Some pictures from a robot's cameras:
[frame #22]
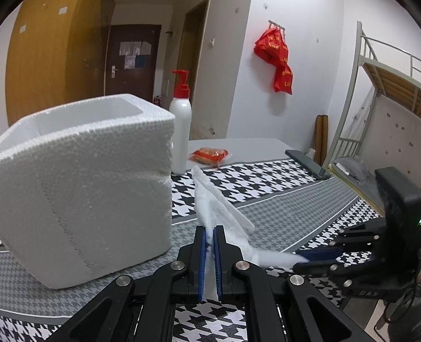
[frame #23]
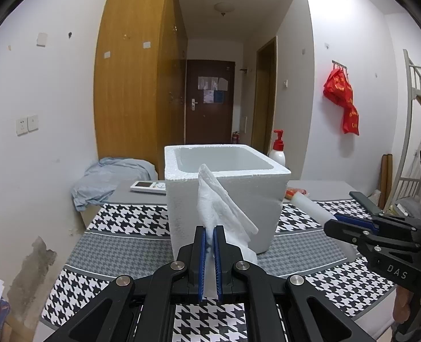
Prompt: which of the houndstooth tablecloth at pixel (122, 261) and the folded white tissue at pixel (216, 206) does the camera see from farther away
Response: houndstooth tablecloth

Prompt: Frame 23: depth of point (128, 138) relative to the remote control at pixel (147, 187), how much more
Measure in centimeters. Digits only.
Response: 86

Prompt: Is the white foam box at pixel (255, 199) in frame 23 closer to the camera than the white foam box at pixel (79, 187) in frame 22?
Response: no

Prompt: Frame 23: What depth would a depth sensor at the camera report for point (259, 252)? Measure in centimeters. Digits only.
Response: 29

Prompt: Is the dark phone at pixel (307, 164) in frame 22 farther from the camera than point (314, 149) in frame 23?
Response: no

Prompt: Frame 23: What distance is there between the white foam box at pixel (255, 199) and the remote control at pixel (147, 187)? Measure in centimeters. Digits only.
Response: 35

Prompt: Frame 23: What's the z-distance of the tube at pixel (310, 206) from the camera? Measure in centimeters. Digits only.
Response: 16

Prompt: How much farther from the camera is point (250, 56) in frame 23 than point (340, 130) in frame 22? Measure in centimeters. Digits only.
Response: 164

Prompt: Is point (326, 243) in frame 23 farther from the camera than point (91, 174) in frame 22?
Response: yes

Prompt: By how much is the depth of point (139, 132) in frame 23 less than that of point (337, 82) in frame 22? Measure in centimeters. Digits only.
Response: 39

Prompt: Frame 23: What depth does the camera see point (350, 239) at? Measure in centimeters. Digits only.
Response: 11

